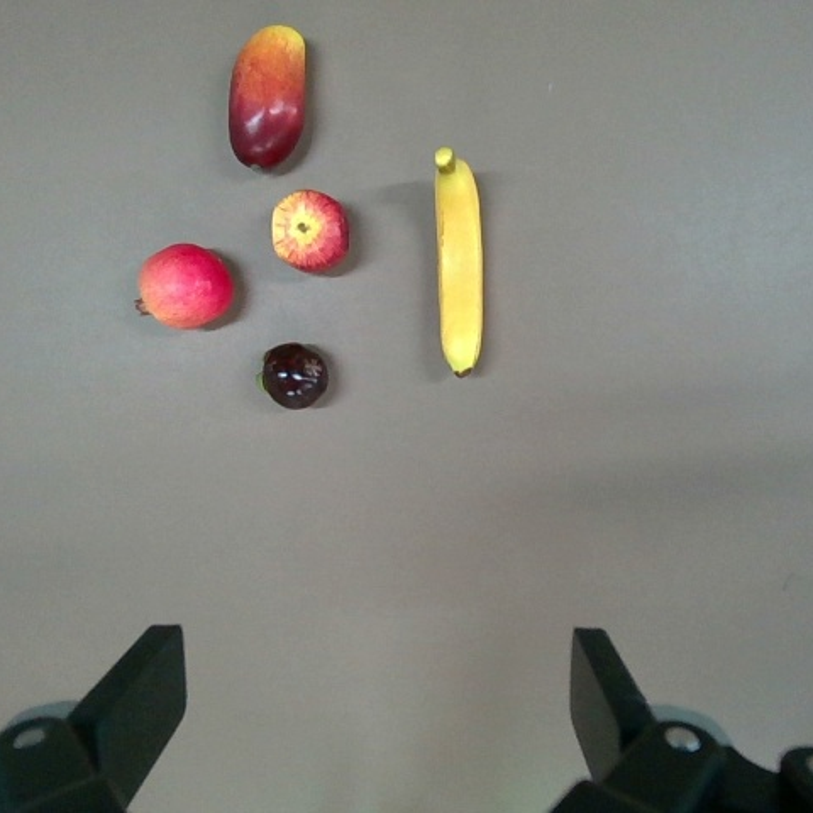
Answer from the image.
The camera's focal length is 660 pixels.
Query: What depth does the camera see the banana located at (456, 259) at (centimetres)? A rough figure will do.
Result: 57 cm
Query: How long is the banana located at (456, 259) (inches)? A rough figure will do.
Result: 7 in
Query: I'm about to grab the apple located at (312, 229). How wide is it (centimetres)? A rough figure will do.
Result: 7 cm
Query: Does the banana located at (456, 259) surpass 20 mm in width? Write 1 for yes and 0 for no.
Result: 1
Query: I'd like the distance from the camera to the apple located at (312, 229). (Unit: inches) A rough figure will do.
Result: 22 in
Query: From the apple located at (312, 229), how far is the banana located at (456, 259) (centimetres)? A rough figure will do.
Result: 13 cm
